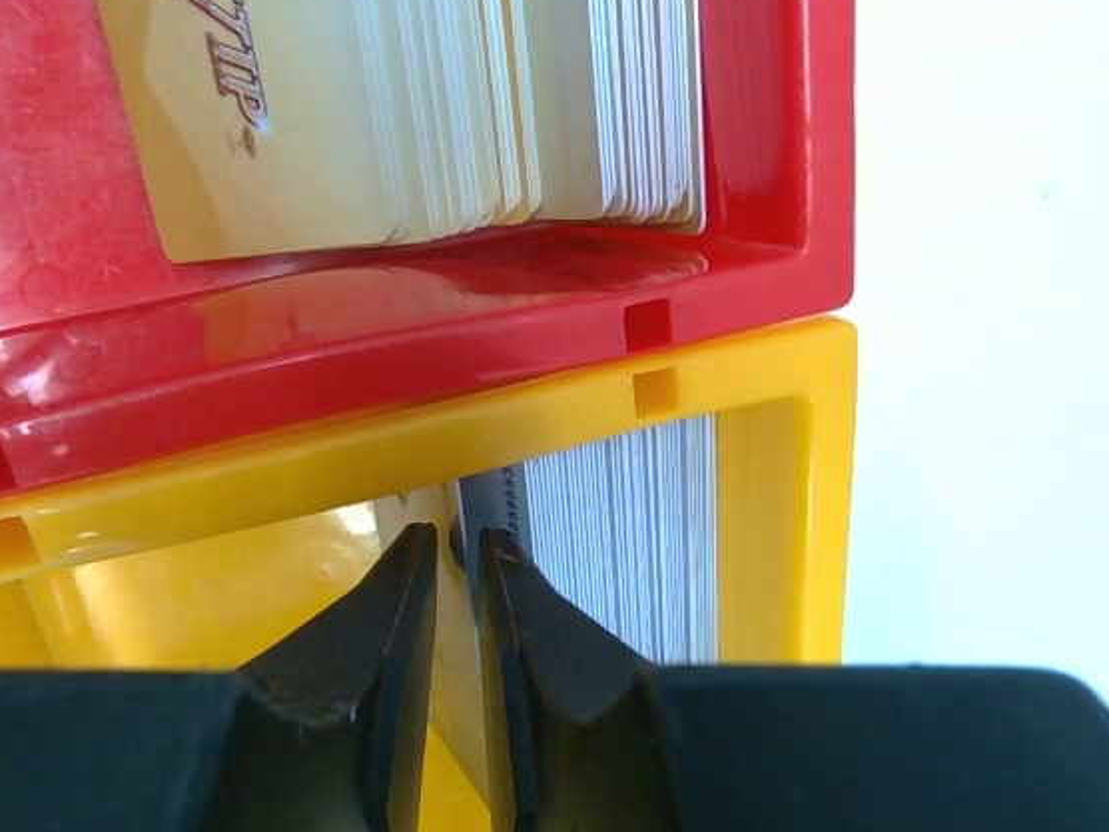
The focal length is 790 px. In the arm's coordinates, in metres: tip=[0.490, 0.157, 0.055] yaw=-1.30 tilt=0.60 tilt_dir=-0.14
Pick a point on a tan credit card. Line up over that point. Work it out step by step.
Tan credit card: at (242, 72)
Going straight down, the gripper lands at: (455, 546)
Gap right in the image ≈ -0.033 m
Gap up in the image ≈ 0.085 m
Image right, in the arm's axes = (cos(yaw), sin(yaw)) = (cos(-1.30), sin(-1.30)) = (0.267, -0.964)
Image up, in the arm's axes = (-sin(yaw), cos(yaw)) = (0.964, 0.267)
Move = gap right × image right + gap up × image up = -0.033 × (0.267, -0.964) + 0.085 × (0.964, 0.267) = (0.073, 0.055) m
New position = tip + move = (0.490, 0.157) + (0.073, 0.055) = (0.563, 0.212) m
Distance to move = √(0.073² + 0.055²) = 0.091 m
Lined up already (within 0.02 m)? 0.091 ≥ 0.02, so no
